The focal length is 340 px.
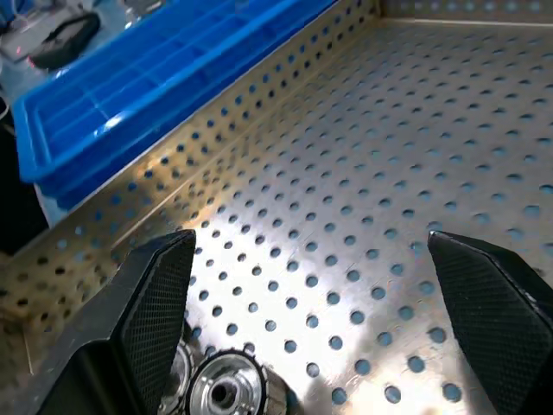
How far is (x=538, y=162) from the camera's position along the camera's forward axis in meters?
0.166

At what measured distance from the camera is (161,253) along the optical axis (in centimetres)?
7.9

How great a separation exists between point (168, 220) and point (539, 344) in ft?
0.697

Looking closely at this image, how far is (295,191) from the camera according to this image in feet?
0.697

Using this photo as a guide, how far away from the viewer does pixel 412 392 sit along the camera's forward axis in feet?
0.415

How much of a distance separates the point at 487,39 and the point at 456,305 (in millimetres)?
236

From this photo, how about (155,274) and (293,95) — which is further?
(293,95)

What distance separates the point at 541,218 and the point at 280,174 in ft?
0.466

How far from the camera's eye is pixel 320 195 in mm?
203

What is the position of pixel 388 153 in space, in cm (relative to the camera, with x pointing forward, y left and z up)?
(20.5, -7.0, 3.4)

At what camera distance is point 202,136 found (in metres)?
0.247

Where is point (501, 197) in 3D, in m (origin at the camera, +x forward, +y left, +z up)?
(0.162, -0.110, 0.006)

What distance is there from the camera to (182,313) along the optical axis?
90mm

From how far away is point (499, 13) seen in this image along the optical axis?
0.250m

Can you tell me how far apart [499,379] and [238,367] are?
0.306 ft

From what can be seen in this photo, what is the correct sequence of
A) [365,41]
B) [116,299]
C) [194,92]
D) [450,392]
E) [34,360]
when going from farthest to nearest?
[365,41]
[194,92]
[34,360]
[450,392]
[116,299]

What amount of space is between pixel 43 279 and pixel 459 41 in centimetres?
33.4

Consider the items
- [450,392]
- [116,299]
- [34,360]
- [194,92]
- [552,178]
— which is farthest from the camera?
[194,92]

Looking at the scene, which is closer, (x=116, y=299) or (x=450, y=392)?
(x=116, y=299)

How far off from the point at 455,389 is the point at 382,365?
0.026 metres

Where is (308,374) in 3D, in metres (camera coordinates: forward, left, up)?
(0.144, -0.015, -0.070)

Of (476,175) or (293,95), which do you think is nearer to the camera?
(476,175)

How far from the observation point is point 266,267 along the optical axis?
0.185 metres
